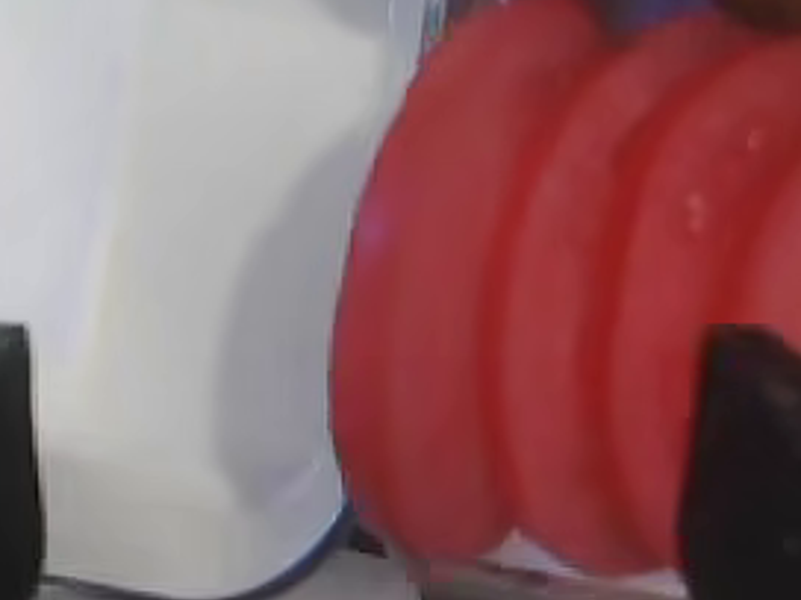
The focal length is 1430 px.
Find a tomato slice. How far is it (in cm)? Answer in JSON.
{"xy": [407, 327], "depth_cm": 17.2}
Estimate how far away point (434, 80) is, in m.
0.17
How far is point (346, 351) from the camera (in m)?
0.17
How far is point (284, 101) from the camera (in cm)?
24.7
